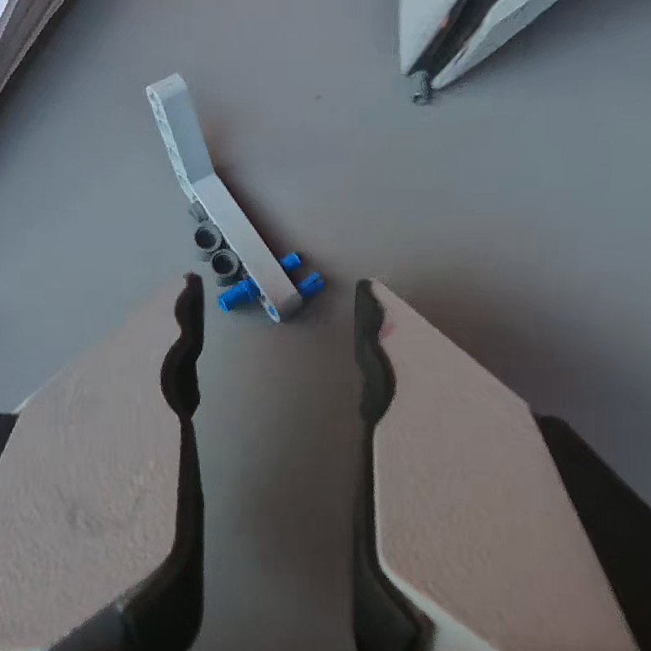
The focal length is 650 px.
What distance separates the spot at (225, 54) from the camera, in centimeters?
The depth is 18.8 cm.
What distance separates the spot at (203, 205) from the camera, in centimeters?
The depth is 16.9 cm.
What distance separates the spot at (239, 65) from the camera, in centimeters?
The depth is 18.8 cm.
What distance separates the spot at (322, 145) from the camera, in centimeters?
The depth is 18.8 cm.
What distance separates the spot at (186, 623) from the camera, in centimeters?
The depth is 7.4 cm.
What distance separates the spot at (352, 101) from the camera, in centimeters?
The depth is 19.3 cm.
